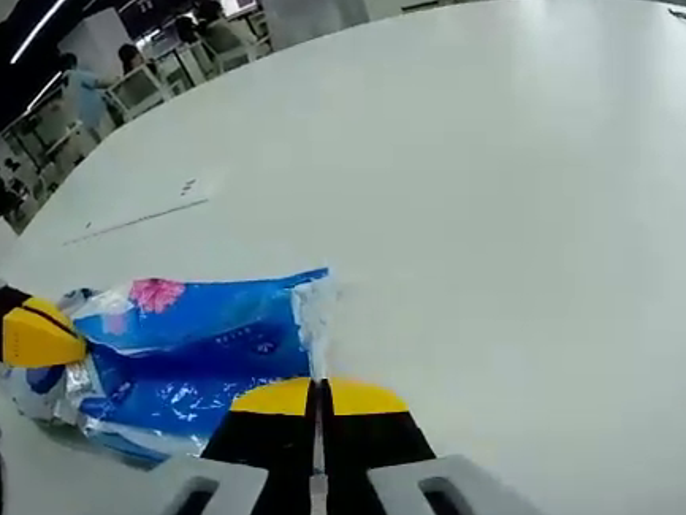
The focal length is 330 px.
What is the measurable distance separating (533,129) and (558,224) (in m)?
0.098

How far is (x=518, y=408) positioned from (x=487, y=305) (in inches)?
1.96

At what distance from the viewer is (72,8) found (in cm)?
270.0

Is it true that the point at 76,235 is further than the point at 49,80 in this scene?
No

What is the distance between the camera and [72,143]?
3355 millimetres

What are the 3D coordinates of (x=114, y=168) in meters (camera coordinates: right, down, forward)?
(-0.433, -0.162, 0.513)

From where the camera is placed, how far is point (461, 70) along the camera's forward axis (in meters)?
0.308

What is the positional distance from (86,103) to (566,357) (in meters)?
3.922

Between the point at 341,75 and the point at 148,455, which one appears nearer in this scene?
the point at 148,455

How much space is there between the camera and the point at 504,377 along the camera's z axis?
0.117 m

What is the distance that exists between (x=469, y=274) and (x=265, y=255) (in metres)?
0.124

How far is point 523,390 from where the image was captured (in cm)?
11.0

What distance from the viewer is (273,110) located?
38.7cm

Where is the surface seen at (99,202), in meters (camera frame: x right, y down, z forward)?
(-0.379, -0.079, 0.416)

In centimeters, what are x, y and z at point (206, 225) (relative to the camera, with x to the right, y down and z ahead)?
(-11.0, -2.5, 25.5)

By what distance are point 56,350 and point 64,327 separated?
0.75 inches

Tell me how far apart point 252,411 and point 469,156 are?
0.201 metres

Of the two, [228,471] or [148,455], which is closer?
[228,471]

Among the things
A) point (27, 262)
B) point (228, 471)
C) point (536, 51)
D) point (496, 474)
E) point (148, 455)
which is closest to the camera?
point (228, 471)

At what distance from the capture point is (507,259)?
0.497 ft

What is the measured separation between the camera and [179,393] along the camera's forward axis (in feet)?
0.431

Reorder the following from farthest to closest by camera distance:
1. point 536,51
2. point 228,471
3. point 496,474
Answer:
point 536,51
point 496,474
point 228,471

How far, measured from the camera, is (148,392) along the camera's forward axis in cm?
13.3
